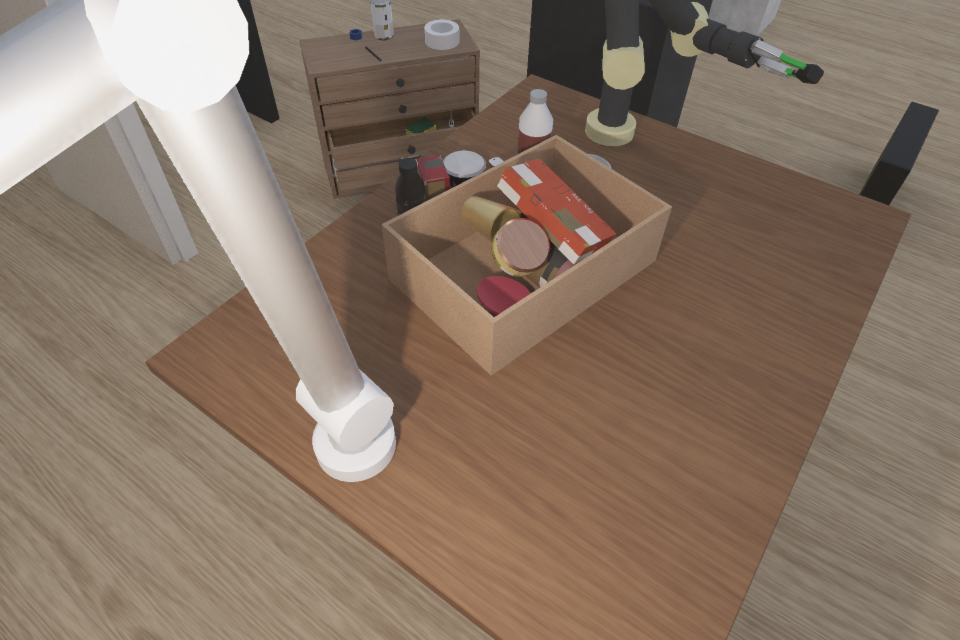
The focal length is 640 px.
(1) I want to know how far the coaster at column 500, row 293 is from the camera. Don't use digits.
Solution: Forty inches
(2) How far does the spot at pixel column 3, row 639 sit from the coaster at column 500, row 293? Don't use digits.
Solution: Fifty-three inches
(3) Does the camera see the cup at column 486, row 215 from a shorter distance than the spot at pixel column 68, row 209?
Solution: Yep
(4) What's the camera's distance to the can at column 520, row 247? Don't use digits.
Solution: Thirty-eight inches
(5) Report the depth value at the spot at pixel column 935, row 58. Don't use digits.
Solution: One hundred twenty-four inches
